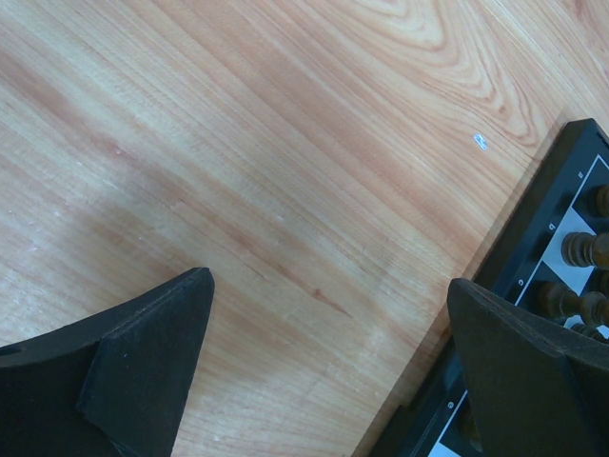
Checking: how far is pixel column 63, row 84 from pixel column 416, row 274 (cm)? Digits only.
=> 15.4
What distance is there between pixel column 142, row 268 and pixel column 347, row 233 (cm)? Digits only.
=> 8.1
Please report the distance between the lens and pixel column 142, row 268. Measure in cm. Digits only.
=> 14.9
